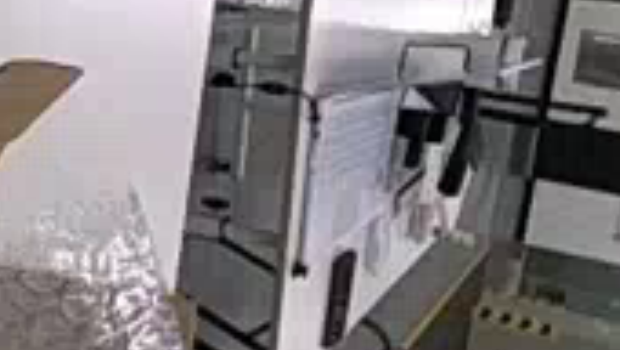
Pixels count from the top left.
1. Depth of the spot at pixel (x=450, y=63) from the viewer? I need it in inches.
54.9 in.
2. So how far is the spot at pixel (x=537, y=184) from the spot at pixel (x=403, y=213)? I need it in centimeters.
855.1 cm.
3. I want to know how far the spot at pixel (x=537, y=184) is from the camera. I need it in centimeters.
977.1 cm.
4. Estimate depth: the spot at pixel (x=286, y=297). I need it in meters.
1.100 m.
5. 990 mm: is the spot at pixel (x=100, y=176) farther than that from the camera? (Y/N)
N.
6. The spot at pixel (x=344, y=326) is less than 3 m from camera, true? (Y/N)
Y.
